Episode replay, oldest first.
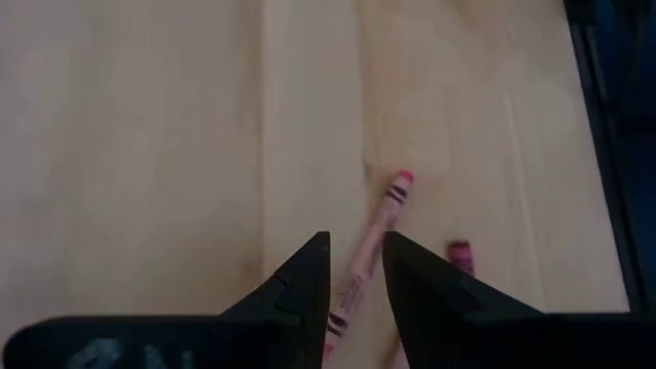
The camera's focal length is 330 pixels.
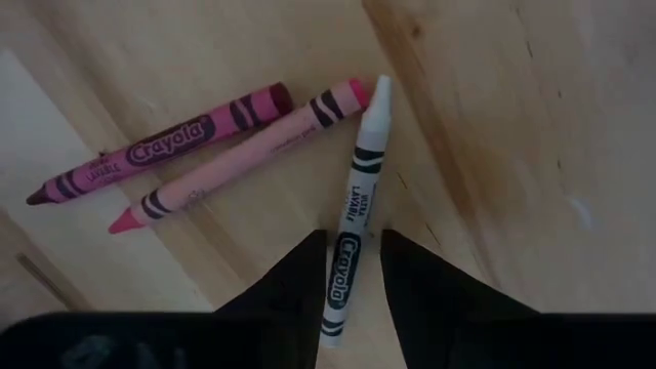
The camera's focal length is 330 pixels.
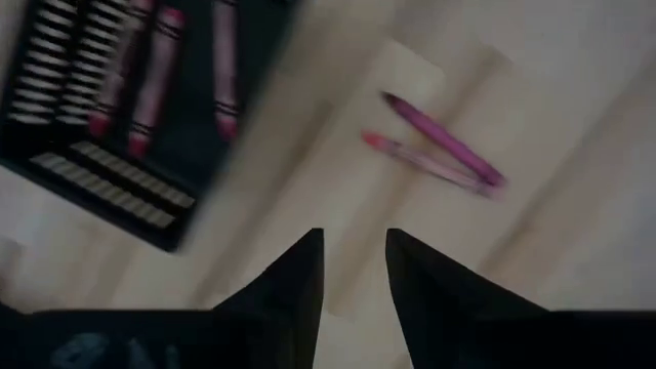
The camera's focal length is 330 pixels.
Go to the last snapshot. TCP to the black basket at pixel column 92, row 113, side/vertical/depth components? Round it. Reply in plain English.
To get to the black basket at pixel column 92, row 113: 0.16 m left, 0.03 m up and 0.11 m forward.
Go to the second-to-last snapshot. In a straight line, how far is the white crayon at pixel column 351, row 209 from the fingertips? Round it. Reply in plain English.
That's about 0.02 m.
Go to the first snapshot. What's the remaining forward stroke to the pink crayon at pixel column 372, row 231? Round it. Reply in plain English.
0.04 m.
